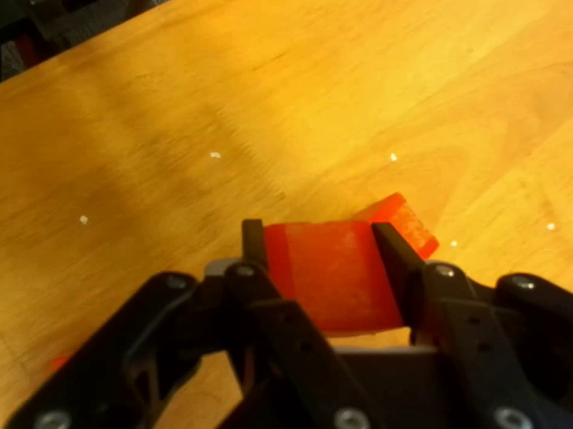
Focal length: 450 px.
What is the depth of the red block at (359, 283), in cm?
15.9
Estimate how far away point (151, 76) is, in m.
0.263
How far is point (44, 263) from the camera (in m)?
0.232
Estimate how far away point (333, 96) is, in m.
0.288
